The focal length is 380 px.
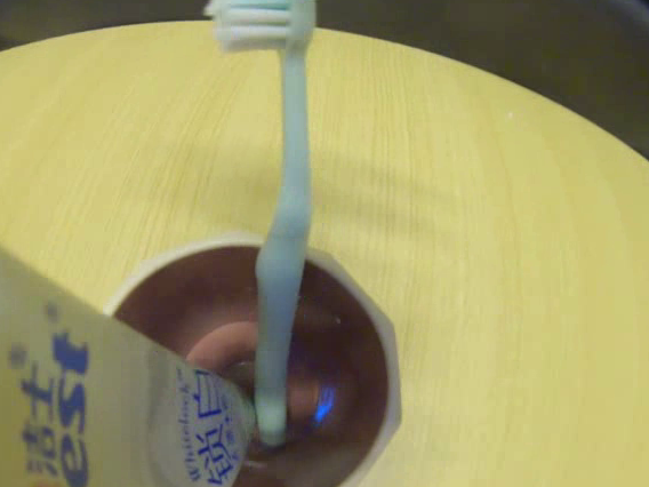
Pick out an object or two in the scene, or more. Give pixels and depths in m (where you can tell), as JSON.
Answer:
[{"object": "pale toothbrush", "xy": [286, 225]}, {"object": "cup", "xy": [358, 431], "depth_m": 0.080}]

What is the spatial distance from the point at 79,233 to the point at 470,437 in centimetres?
26.4

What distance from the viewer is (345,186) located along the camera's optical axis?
0.22m

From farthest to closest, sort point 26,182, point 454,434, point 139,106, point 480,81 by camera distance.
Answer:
point 480,81 > point 139,106 > point 26,182 > point 454,434

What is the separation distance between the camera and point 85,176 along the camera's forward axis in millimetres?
197

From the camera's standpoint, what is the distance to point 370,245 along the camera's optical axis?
0.21 metres

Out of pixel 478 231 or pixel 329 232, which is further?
pixel 478 231

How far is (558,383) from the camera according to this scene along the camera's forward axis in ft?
0.63

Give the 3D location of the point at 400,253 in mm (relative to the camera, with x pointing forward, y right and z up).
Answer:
(210, 44, -5)

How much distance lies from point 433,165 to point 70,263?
0.24m

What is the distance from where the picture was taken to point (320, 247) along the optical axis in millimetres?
200

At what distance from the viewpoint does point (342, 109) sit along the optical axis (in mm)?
255

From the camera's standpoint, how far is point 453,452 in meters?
0.16

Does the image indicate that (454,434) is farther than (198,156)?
No

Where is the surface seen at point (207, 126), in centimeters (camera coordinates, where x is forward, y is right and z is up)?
(22.8, -7.3, 9.3)

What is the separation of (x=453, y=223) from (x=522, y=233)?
0.201 feet

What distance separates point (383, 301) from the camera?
19.3 centimetres

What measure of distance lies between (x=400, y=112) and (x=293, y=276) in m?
0.23
